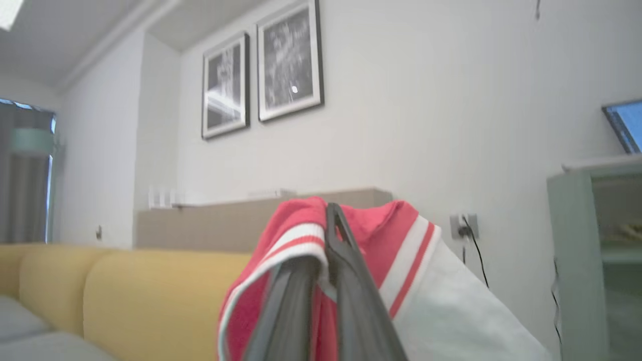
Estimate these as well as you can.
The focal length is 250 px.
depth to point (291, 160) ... 128.4cm.
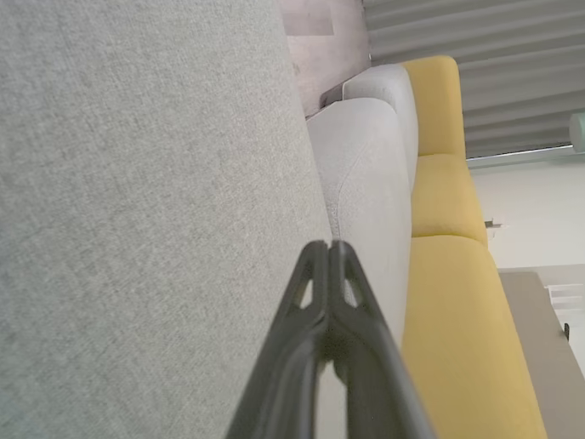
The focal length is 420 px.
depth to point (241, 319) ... 23.0cm.
